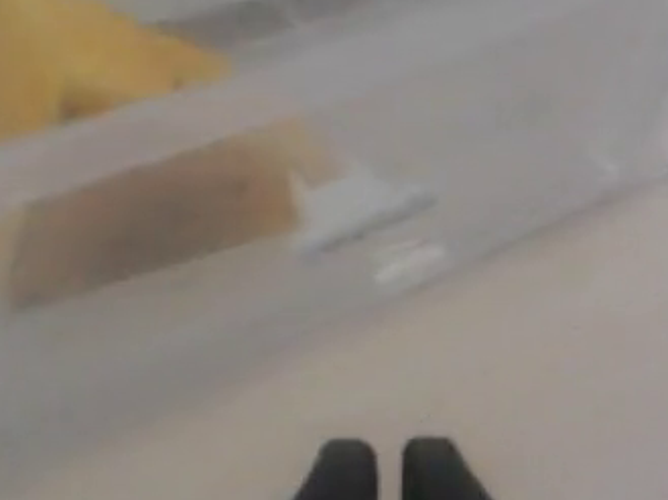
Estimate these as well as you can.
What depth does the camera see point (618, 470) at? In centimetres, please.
34.2 cm.
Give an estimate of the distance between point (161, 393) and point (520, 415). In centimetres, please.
12.7 cm.
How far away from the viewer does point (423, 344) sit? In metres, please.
0.372 m.
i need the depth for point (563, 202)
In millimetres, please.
422 mm.
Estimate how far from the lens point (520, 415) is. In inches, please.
13.9 in.
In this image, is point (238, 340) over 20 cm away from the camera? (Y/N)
Y.
